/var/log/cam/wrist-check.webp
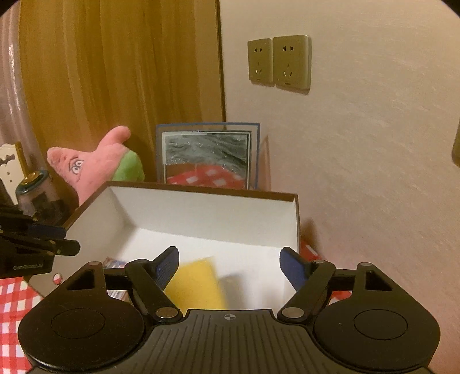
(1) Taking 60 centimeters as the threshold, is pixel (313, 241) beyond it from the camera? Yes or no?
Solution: no
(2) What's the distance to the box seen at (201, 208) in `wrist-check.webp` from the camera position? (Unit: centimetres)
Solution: 34.2 centimeters
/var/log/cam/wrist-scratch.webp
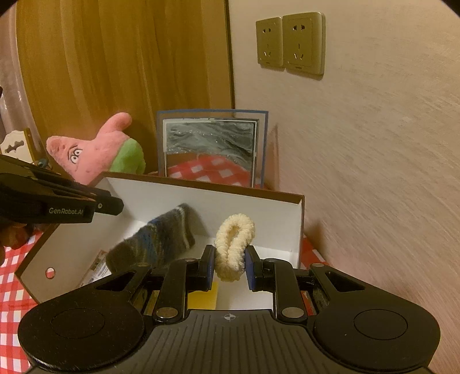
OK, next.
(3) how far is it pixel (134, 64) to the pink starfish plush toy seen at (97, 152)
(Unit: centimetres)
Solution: 20.8 centimeters
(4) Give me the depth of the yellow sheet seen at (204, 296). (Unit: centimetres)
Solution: 24.4 centimeters
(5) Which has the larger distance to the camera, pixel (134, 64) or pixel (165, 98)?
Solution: pixel (165, 98)
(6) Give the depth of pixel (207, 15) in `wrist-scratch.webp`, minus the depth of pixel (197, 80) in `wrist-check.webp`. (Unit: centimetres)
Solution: -12.7 centimeters
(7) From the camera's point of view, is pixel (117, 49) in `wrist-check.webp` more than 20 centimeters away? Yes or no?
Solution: yes
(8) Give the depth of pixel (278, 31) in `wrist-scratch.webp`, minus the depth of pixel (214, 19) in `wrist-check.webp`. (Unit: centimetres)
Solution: -14.8 centimeters
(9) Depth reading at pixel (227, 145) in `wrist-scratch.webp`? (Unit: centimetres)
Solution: 37.1 centimeters
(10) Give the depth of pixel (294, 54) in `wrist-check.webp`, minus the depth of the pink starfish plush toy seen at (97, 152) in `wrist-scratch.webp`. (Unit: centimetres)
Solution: -10.6 centimeters
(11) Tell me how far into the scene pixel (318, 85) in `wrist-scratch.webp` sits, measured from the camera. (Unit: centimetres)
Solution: 22.9 centimeters
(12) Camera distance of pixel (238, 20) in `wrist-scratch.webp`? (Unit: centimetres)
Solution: 34.3 centimeters
